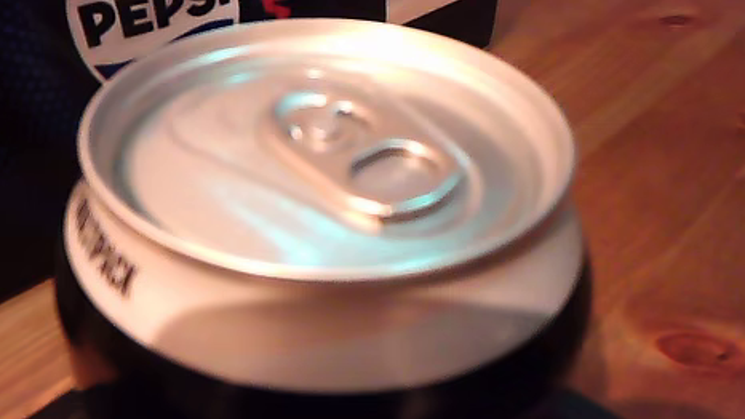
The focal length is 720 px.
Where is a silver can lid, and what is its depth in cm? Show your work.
Location: (326, 151)
Endpoints: (80, 150), (574, 150)
Span in the image = 574 - 80 = 494 px
Actual span: about 5.2 cm
Distance from the camera = focal length * actual span / span in the image = 720 * 5.2 / 494 = 7.6 cm
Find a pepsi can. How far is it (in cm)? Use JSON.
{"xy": [326, 283], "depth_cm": 6.1}
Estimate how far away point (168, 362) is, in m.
0.064
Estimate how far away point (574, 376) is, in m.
0.198
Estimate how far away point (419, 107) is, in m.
0.085
